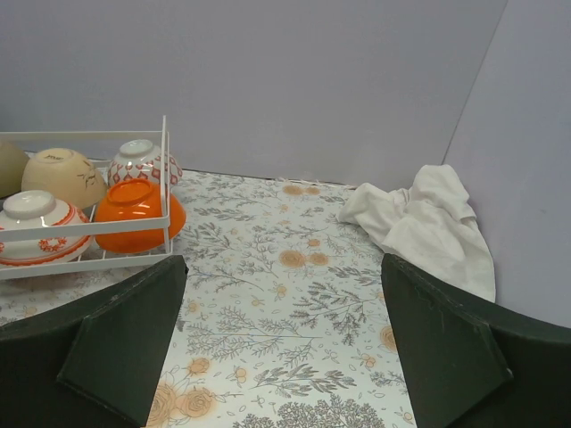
Distance between the spot at (306, 374) and the spot at (114, 316) please
(in centimeters) Number only.
32.8
Distance between the spot at (190, 140) and the spot at (200, 378) please
(in centimeters) Number only.
49.5
Distance between the spot at (129, 356) and the spot at (53, 213) please
(in centimeters) Number only.
38.2
Which has the larger distance to the camera, the spot at (42, 277) or the spot at (190, 140)?
spot at (190, 140)
